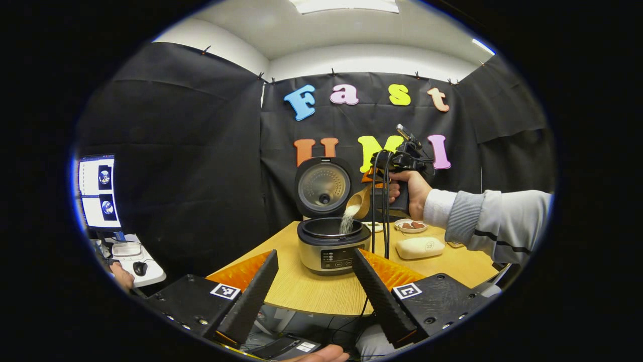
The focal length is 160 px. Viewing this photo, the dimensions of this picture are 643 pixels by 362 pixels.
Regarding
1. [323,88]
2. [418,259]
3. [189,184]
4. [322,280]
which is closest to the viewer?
[322,280]

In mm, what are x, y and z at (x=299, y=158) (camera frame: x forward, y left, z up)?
(1134, 154, 197)

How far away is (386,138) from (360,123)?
8.79 inches

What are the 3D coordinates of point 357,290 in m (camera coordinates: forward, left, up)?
(0.311, -0.095, -0.310)

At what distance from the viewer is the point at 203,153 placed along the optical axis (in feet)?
2.421

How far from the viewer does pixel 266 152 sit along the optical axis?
113.7cm

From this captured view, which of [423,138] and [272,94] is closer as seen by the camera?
[423,138]

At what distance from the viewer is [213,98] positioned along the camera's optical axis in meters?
0.727

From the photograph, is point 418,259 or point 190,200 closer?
point 418,259

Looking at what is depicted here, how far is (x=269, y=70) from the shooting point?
4.077 ft

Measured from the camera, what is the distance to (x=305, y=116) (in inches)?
44.66

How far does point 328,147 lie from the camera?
111.6 cm

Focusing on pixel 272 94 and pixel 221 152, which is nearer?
pixel 221 152

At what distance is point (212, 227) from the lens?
2.515ft

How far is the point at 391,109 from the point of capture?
40.33 inches

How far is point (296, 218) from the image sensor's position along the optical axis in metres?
1.133

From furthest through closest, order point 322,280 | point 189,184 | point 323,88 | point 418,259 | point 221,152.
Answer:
point 323,88, point 221,152, point 189,184, point 418,259, point 322,280

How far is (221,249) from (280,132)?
1.030 meters

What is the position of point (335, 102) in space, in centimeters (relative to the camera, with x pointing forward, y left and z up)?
(109.4, -11.8, 70.2)

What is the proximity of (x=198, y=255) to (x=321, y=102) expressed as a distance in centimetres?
148.2

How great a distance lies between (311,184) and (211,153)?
69.3 centimetres

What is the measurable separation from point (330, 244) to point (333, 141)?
89.9cm

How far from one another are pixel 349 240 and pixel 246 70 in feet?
4.952
